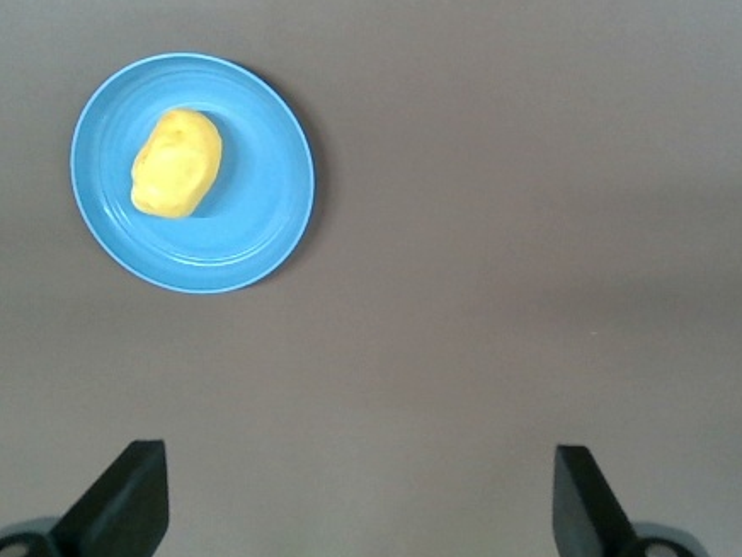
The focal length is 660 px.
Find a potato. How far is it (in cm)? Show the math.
Location: (177, 162)
Edges: (147, 213), (207, 118)
Size in the image = √((207 − 147)² + (213 − 118)²) = 112 px
True size ≈ 8.8 cm
Distance from the camera = focal length × true size ÷ size in the image = 660 × 8.8 ÷ 112 = 51.9 cm
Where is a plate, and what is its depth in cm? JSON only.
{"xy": [268, 191], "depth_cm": 54.7}
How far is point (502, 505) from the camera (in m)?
0.629
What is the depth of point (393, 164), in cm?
54.7
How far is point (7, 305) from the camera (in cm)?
58.8
